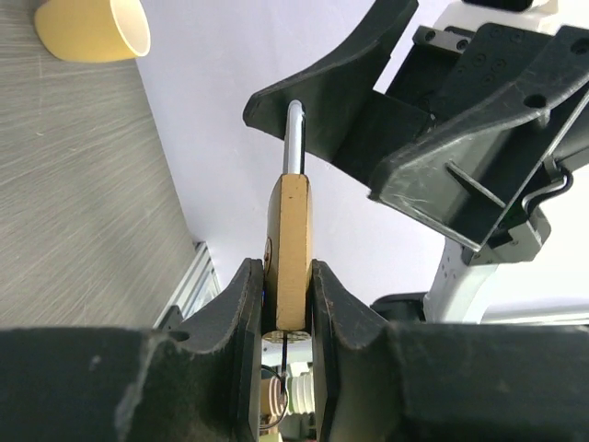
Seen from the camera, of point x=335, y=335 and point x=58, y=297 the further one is point x=58, y=297.
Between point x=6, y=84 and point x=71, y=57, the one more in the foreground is point x=6, y=84.
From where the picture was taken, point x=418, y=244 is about 0.797 meters away.
